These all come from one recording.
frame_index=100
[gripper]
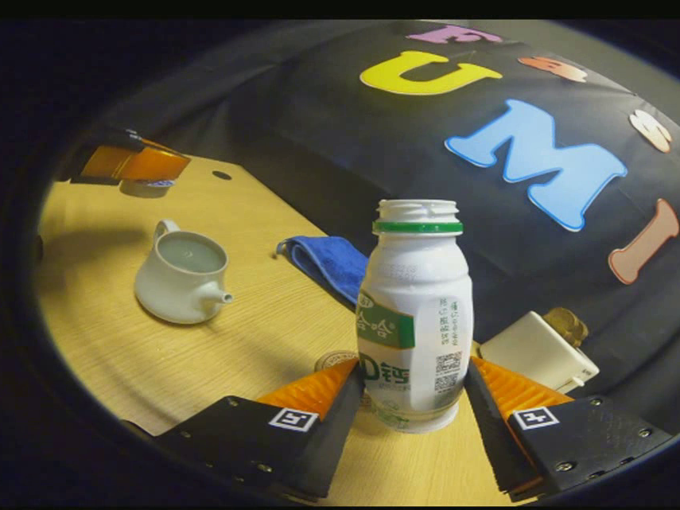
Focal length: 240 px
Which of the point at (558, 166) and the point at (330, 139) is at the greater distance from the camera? My answer is the point at (330, 139).
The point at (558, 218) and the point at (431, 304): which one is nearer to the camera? The point at (431, 304), by the look of it.
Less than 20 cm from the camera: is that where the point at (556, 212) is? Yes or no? no
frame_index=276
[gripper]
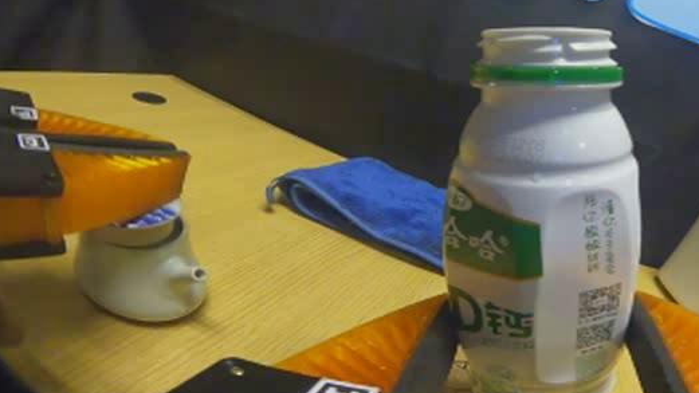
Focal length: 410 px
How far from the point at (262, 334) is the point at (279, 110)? Roughly 48.1 cm.
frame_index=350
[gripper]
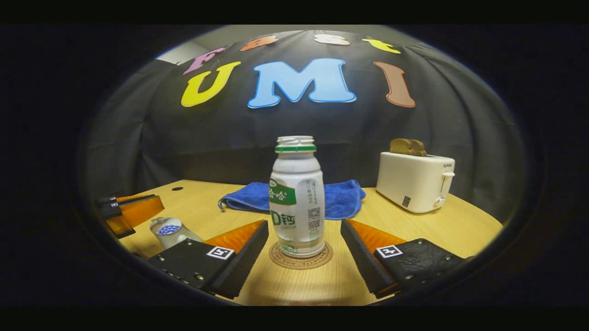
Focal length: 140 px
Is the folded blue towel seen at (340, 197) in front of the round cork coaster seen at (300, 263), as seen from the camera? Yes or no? no
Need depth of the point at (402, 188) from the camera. The camera is 25.5 cm from the point at (402, 188).
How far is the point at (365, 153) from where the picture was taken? About 40.5 cm from the camera.
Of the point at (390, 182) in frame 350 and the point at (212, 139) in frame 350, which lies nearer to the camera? Closer: the point at (390, 182) in frame 350
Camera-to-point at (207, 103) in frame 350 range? It's roughly 41.9 cm from the lens.
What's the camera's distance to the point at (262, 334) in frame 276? The camera is 20.8 cm from the point at (262, 334) in frame 276.
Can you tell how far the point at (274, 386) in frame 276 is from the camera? I'd say 8.4 cm.
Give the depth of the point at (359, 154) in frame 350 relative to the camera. Approximately 40.9 cm.
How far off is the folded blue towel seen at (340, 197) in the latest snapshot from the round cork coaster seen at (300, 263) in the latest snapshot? Just about 21.6 cm.
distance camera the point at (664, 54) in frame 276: It's roughly 33.4 cm from the lens.
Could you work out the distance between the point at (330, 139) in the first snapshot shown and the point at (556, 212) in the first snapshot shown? Just about 55.1 cm.
